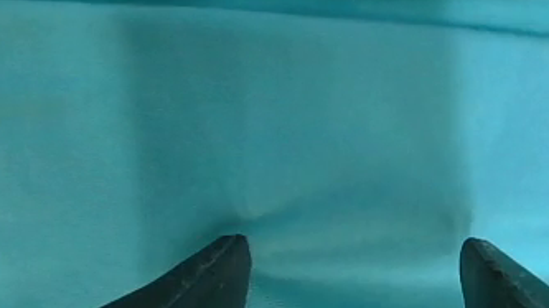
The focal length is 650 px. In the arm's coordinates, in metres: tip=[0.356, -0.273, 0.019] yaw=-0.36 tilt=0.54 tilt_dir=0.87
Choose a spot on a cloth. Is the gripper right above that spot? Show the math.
Cloth: at (355, 73)
Where the gripper would land: (343, 245)
Offset right in the picture: about 0.003 m
Offset up in the picture: about 0.042 m
Picture right, in the arm's axes = (cos(yaw), sin(yaw)) = (cos(-0.36), sin(-0.36)) = (0.936, -0.352)
Picture up, in the arm's axes = (-sin(yaw), cos(yaw)) = (0.352, 0.936)
Move = offset right * picture right + offset up * picture up = 0.003 * (0.936, -0.352) + 0.042 * (0.352, 0.936) = (0.018, 0.038) m
Goal = tip + move = (0.356, -0.273) + (0.018, 0.038) = (0.374, -0.235) m
Distance to move = sqrt(0.018^2 + 0.038^2) = 0.042 m
Lined up (within 0.02 m)? 0.042 >= 0.02, so no
